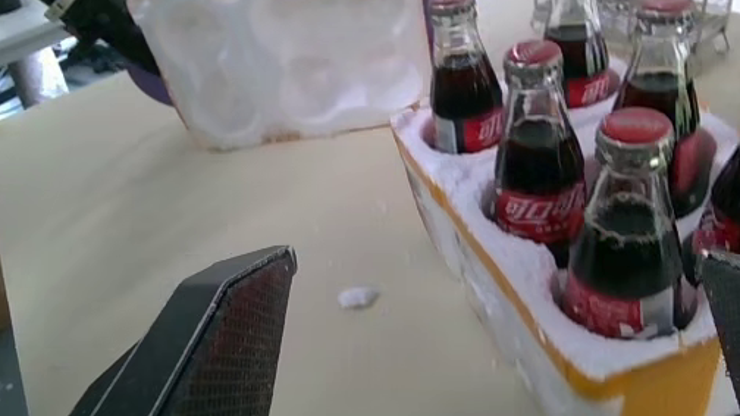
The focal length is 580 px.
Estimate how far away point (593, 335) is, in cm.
24.8
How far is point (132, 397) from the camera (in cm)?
5.9
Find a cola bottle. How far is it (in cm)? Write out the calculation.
Pixel: (539, 163)
Edge pixels: (537, 242), (545, 41)
Span in pixels = √((545 - 537)² + (242 - 41)²) = 201 px
Real span ≈ 10.3 cm
Depth = focal length · real span / span in pixels = 580 · 10.3 / 201 = 29.7 cm
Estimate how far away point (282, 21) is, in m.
0.526
